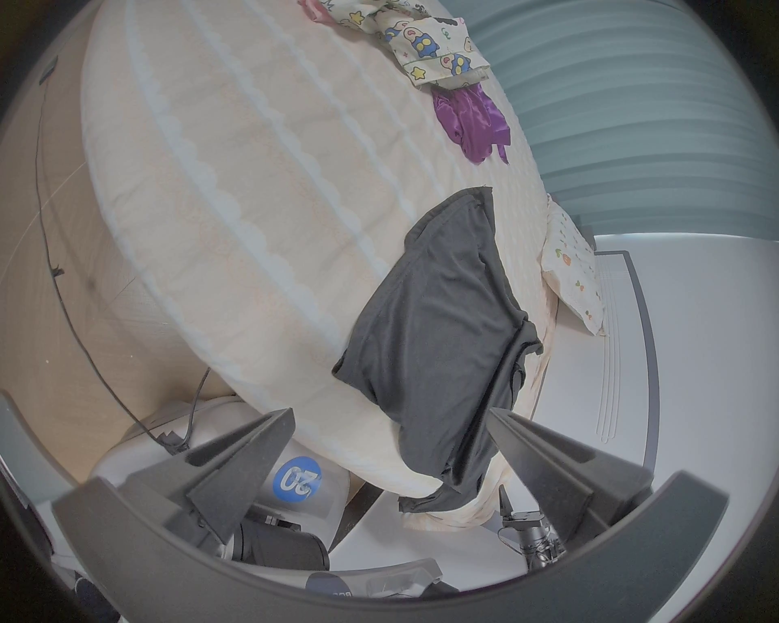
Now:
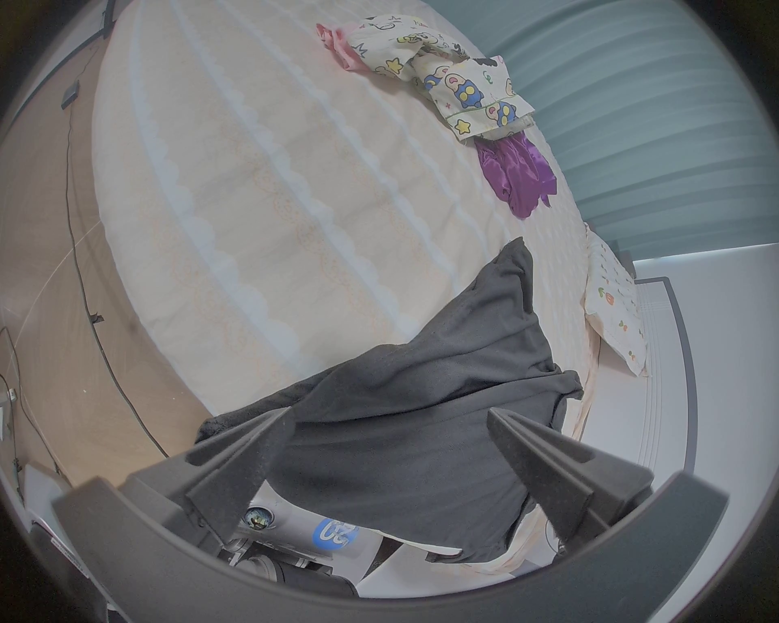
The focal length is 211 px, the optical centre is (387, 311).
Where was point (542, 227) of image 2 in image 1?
[497, 177]
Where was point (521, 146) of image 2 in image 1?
[477, 96]
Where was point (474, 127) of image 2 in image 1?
[429, 74]
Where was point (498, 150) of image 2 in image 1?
[453, 98]
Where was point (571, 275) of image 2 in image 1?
[527, 231]
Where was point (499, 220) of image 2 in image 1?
[449, 157]
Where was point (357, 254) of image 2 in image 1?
[303, 151]
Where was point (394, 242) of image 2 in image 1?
[339, 148]
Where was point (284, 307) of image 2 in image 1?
[232, 183]
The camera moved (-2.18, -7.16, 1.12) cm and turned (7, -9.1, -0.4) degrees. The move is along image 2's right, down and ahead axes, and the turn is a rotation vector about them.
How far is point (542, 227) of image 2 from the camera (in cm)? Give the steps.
In image 1: (497, 177)
Lens distortion: too large to triangulate
Depth by eye ≈ 38.0 cm
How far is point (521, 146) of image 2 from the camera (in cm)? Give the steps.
In image 1: (477, 96)
Lens distortion: too large to triangulate
Depth by eye ≈ 25.2 cm
